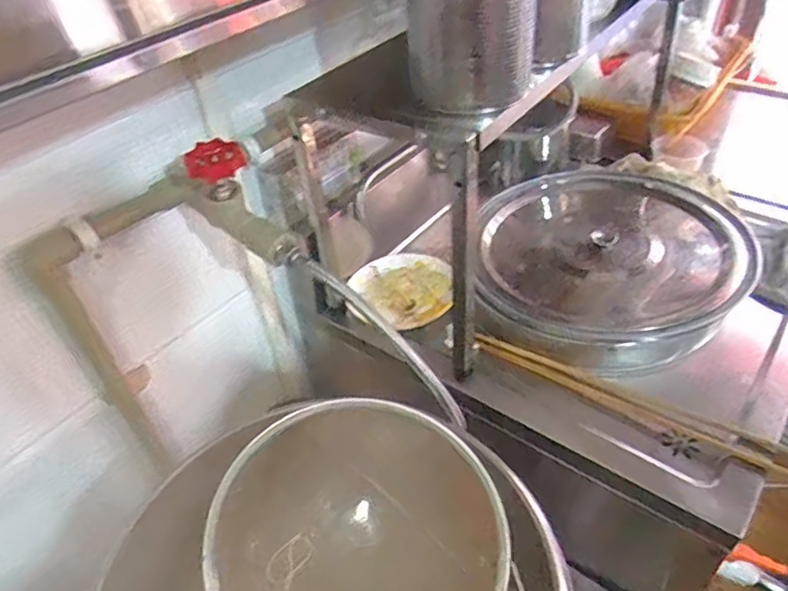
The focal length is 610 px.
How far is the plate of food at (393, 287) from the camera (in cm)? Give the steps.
Opposite edges: (347, 284), (451, 284)
Actual size ≈ 16.5 cm
Size in the image = 451 − 347 = 104 px
Distance from the camera = focal length × actual size ÷ size in the image = 610 × 16.5 ÷ 104 = 96.8 cm
